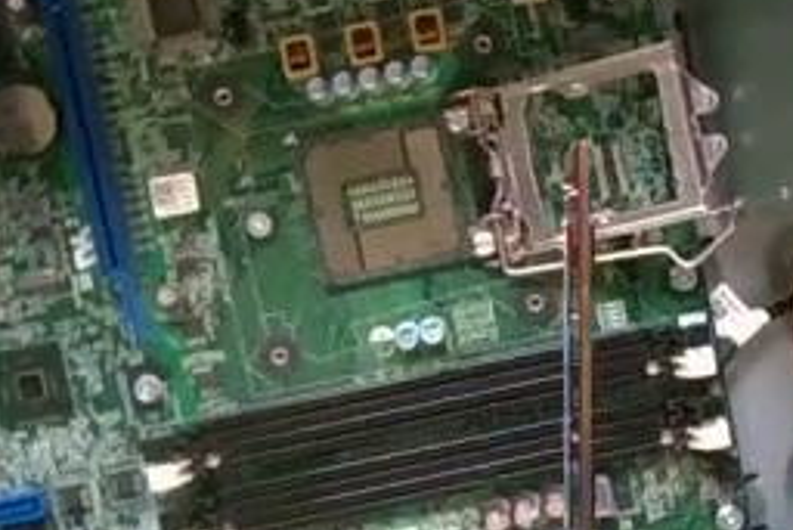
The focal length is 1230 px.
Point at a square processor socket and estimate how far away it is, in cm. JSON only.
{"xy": [382, 193], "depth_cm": 35.0}
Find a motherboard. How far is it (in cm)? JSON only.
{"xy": [190, 131], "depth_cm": 34.8}
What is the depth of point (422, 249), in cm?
35.0
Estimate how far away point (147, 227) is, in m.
0.350
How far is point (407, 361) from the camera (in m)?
0.355
